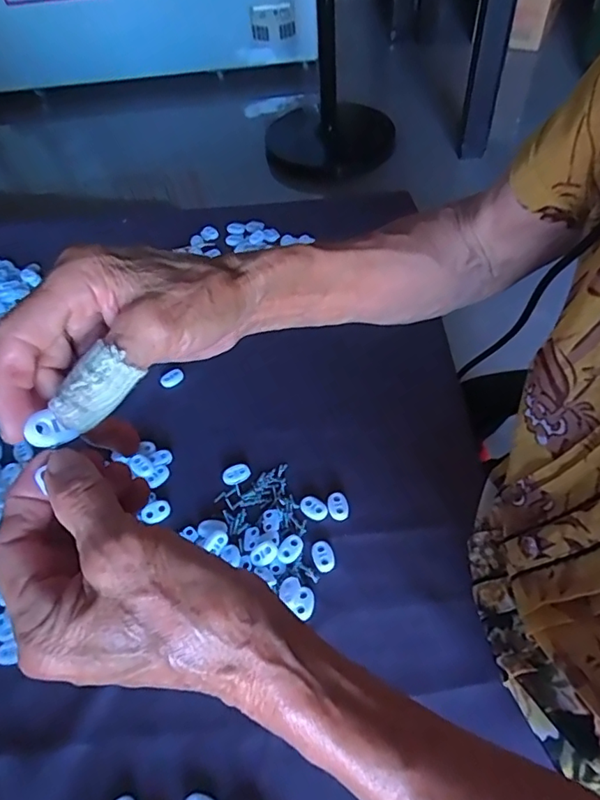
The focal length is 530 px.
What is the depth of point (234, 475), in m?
0.44
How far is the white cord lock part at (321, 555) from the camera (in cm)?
39.3
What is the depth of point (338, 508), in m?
0.41
